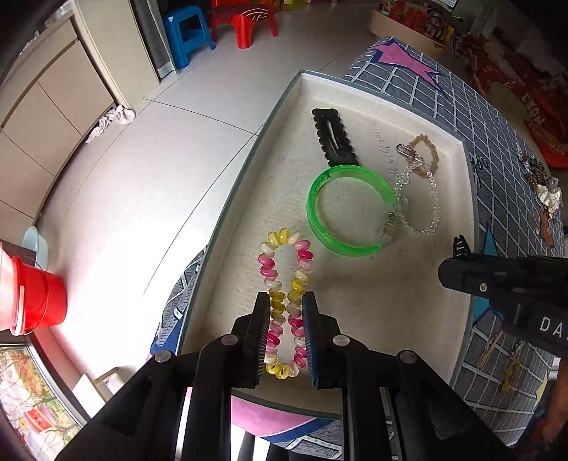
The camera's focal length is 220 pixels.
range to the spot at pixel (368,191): 18.0 cm.
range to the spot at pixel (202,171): 80.9 cm.
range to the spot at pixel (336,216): 17.3 cm.
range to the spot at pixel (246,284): 15.7 cm.
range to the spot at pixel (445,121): 23.1 cm.
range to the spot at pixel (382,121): 20.6 cm.
